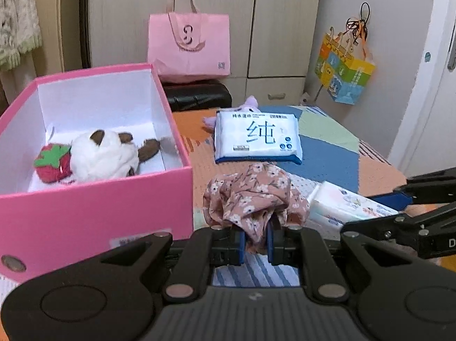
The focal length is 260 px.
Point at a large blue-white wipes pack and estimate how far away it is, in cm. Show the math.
Position in the image: (258, 137)
Edges: (214, 136), (299, 138)
Span in the image = √((299 − 214)² + (138 − 136)²) = 85 px
Physical span ≈ 12.4 cm
Distance = focal length × physical span / span in the image = 260 × 12.4 / 85 = 37.9 cm
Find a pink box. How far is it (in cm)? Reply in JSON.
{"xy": [77, 208], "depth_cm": 13.6}
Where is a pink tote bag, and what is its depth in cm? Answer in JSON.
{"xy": [188, 41], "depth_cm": 88.0}
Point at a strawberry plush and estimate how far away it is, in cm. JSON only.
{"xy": [51, 166], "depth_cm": 24.7}
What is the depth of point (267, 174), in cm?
13.2
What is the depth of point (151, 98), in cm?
38.9
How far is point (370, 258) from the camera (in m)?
0.072
